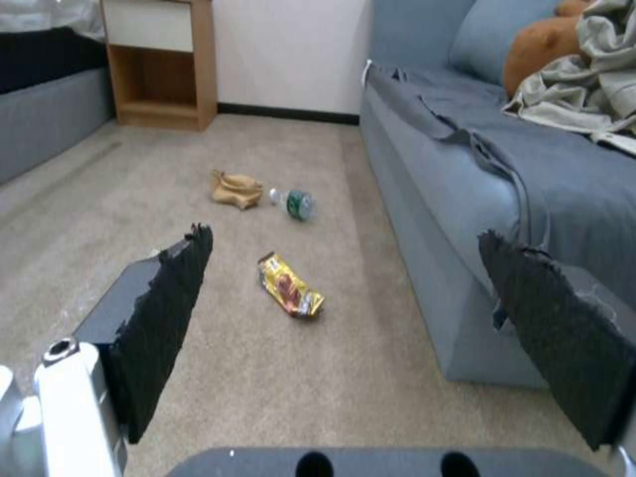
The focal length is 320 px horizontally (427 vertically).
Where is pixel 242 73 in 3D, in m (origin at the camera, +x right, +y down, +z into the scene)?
(-0.425, -0.700, 1.792)

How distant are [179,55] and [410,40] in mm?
1209

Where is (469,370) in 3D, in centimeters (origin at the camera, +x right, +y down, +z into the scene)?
(28.2, 18.3, 60.1)

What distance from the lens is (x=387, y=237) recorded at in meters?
0.985

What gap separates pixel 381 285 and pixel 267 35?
1.369m

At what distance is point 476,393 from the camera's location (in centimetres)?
59.7

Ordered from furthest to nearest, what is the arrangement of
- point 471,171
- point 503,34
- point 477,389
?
point 503,34, point 477,389, point 471,171

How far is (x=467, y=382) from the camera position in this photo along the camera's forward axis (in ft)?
2.021

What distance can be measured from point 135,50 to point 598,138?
6.161 ft

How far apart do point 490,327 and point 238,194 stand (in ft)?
2.542

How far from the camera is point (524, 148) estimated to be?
543 millimetres

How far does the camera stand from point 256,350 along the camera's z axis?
0.630m

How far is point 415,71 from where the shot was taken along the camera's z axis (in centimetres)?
108.1

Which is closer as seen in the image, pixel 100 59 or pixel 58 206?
pixel 58 206

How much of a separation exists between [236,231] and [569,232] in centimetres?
76.6

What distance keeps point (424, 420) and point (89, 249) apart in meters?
0.840

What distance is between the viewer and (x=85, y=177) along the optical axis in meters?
1.109

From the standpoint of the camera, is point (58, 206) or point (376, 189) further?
point (376, 189)

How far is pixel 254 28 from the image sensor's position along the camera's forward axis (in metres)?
1.720

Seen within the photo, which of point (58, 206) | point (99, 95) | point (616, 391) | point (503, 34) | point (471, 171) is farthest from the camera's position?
point (99, 95)

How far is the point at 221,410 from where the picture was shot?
0.535 meters

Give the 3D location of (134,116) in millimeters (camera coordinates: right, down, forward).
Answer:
(-896, -451, 1551)

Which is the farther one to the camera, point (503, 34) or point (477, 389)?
point (503, 34)
